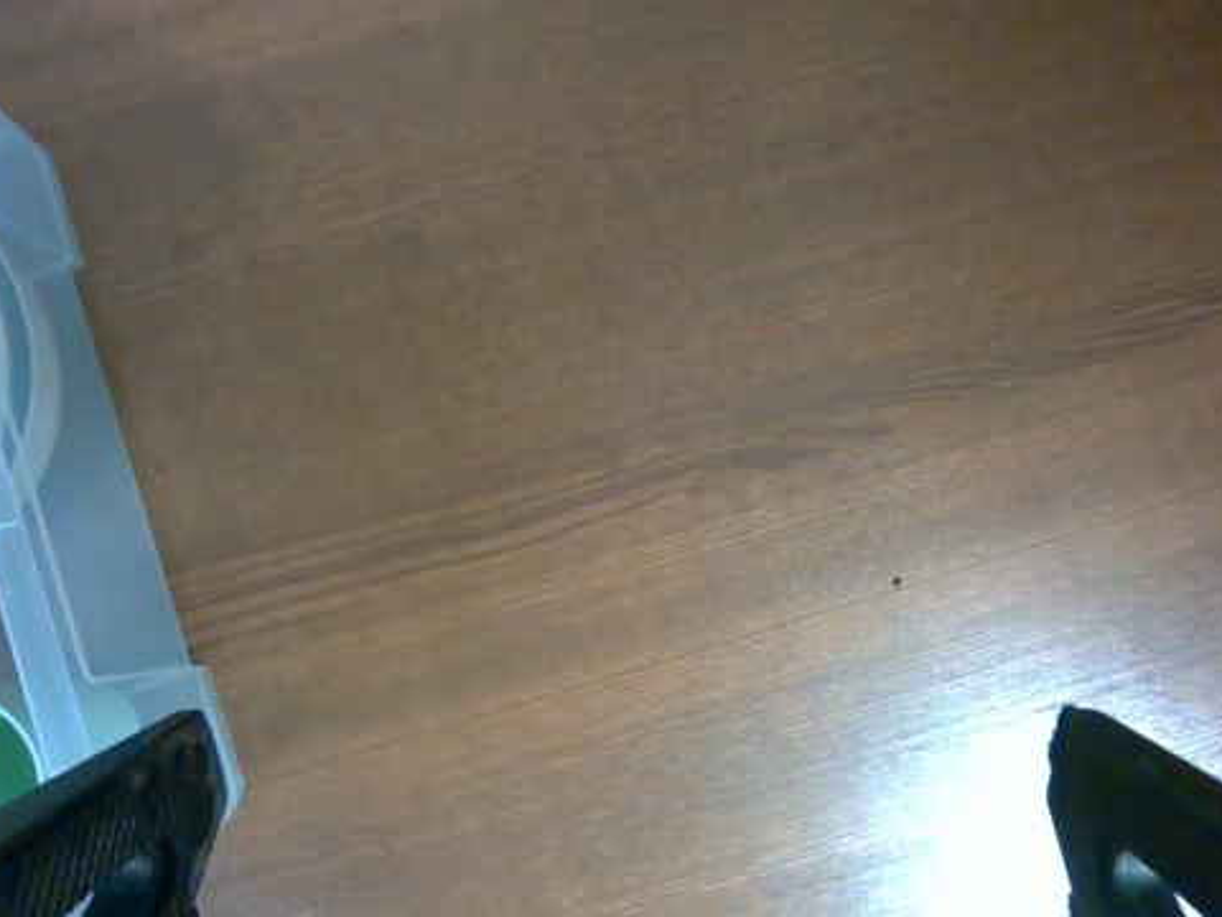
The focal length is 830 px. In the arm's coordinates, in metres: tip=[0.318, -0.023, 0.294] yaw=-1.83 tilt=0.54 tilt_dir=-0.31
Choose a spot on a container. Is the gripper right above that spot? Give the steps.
Container: pixel (39, 612)
Spot straight below the gripper: (598, 601)
Offset right in the image ≈ -0.185 m
Offset up in the image ≈ 0.002 m
Image right, in the arm's axes = (cos(yaw), sin(yaw)) = (cos(-1.83), sin(-1.83)) = (-0.256, -0.967)
Image up, in the arm's axes = (-sin(yaw), cos(yaw)) = (0.967, -0.256)
Move = offset right × image right + offset up × image up = -0.185 × (-0.256, -0.967) + 0.002 × (0.967, -0.256) = (0.049, 0.178) m
Target = tip + move = (0.318, -0.023) + (0.049, 0.178) = (0.367, 0.155) m
Length of the move = √(0.049² + 0.178²) = 0.185 m
Lined up (within 0.02 m)? 0.185 ≥ 0.02, so no
